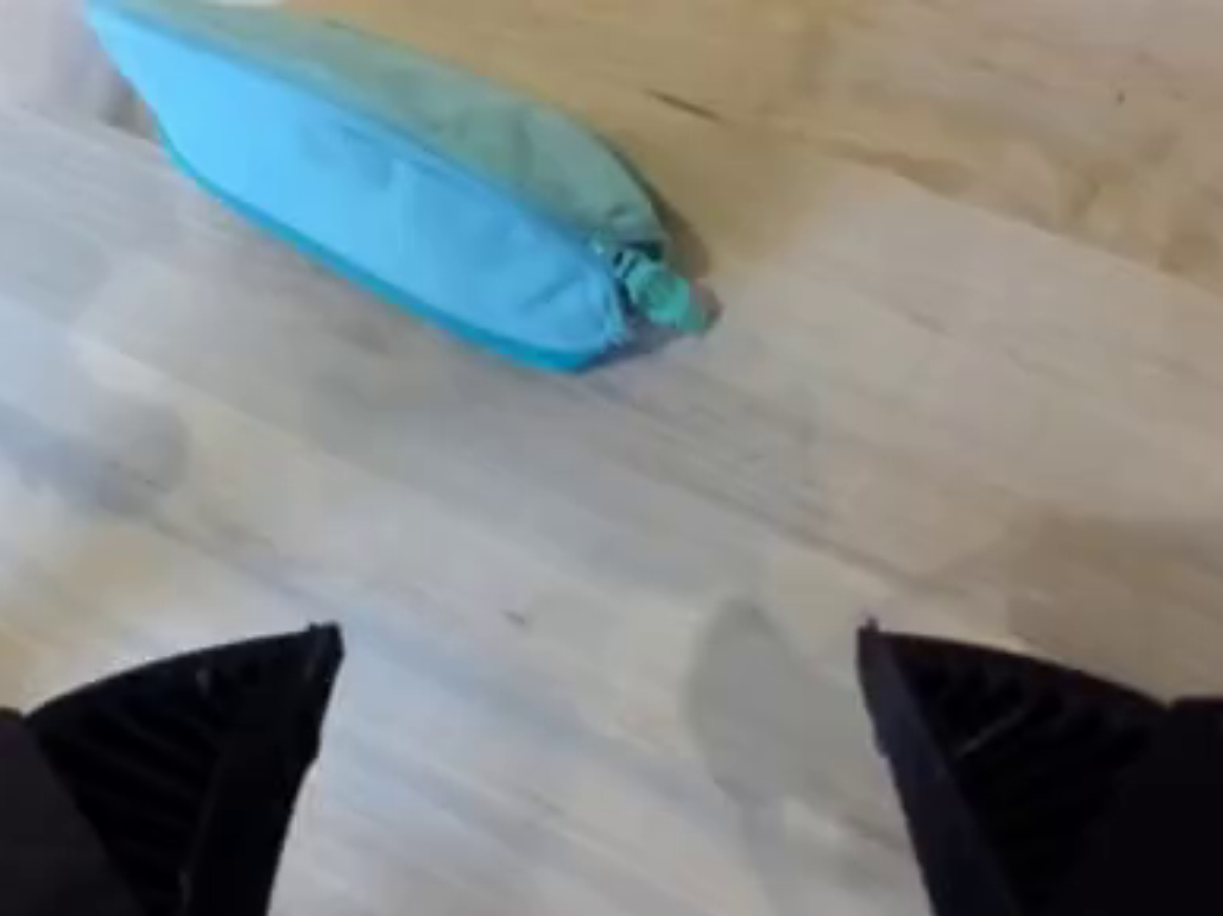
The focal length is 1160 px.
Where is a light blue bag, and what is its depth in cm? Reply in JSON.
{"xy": [437, 184], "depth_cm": 38.6}
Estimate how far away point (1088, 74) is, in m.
0.406
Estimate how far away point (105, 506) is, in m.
0.520
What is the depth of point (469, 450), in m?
0.471
